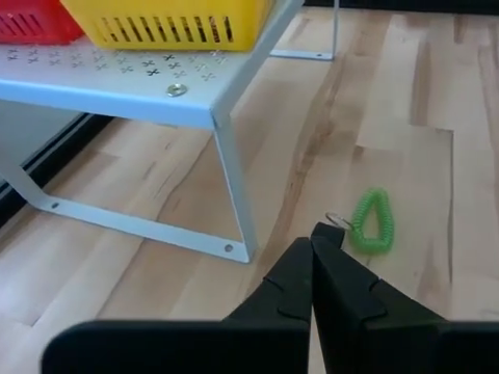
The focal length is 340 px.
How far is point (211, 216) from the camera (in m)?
0.280
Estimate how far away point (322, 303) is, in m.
0.086
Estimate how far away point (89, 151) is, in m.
0.349
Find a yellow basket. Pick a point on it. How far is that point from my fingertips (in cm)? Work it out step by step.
Where the fingertips would meet: pixel (311, 249), depth ≈ 11.0 cm
Yellow basket: pixel (211, 25), depth ≈ 16.2 cm
Forward = object depth − fingertip depth = 16.2 − 11.0 = 5.2 cm
Right of the fingertips ≈ -4.3 cm
Down from the fingertips ≈ -9.9 cm
Straight-line distance = √(forward² + right² + down²) = √(5.2² + (-4.3)² + (-9.9)²) = 12.0 cm
